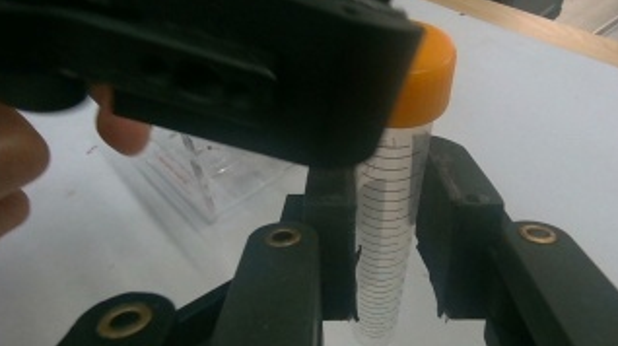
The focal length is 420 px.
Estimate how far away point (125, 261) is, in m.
0.219
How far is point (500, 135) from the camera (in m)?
0.297
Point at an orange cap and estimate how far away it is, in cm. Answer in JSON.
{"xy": [422, 102], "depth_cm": 6.7}
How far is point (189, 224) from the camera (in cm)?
23.7
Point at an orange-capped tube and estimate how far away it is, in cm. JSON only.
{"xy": [387, 173], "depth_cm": 8.0}
